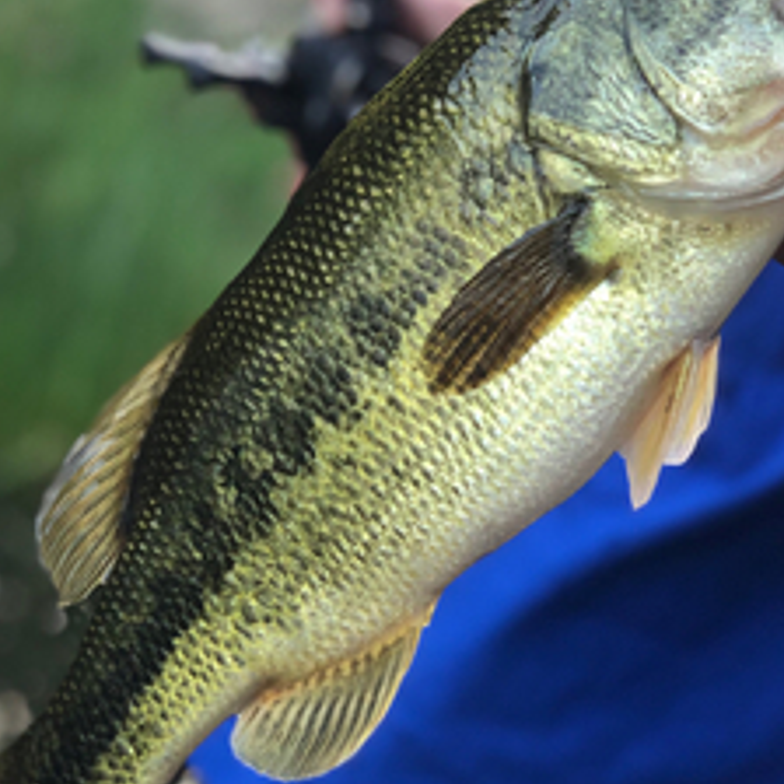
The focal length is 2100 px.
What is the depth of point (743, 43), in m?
0.503
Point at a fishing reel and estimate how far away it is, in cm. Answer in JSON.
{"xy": [306, 64], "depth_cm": 77.3}
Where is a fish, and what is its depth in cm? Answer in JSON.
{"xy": [432, 376], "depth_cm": 51.0}
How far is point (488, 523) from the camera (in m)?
0.508
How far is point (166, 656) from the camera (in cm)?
53.4
